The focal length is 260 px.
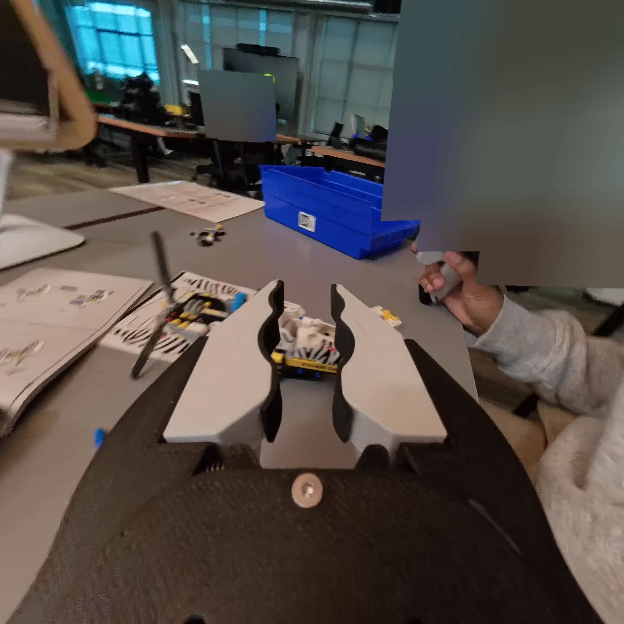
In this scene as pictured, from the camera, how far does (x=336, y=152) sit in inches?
60.48

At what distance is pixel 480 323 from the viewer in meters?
0.332

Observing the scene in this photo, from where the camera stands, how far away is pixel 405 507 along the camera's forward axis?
0.048 metres

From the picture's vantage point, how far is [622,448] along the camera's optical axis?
7.28 inches

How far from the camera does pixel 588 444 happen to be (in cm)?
22.0

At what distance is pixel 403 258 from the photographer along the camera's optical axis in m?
0.528

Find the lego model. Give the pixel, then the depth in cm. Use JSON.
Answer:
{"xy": [309, 349], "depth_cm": 20.1}

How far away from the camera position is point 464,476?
56 millimetres

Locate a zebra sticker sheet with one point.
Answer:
(148, 334)

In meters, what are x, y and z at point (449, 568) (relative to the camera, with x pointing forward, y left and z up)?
(0.041, -0.022, -0.040)

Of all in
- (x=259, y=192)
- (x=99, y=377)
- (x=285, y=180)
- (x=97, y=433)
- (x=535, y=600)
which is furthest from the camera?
(x=259, y=192)

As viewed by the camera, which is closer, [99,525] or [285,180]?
[99,525]

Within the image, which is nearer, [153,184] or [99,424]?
[99,424]

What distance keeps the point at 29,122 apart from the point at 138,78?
2.442 meters

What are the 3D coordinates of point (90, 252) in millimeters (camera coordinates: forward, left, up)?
(353, 298, 80)

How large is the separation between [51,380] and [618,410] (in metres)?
0.429

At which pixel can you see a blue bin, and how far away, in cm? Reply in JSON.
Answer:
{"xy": [320, 209], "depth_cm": 48.4}

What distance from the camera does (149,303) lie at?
0.287 m

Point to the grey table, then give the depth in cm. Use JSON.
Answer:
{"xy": [297, 256], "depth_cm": 45.0}

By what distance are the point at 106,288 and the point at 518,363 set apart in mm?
496

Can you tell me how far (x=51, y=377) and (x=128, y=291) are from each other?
129mm
